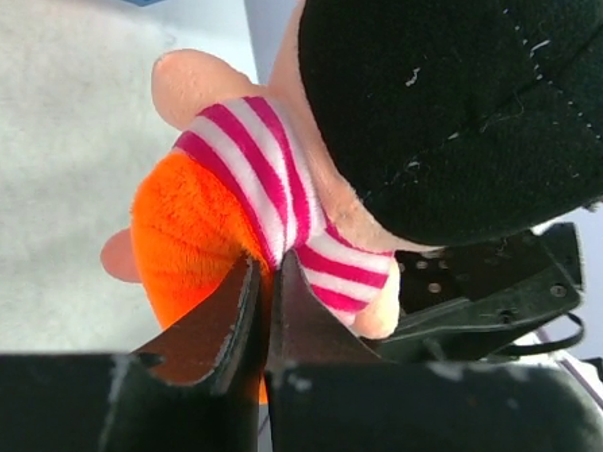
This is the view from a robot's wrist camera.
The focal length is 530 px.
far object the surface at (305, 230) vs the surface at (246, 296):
surface at (305, 230)
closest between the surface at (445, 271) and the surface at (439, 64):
surface at (439, 64)
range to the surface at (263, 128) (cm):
14.0
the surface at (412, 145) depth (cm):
13.4
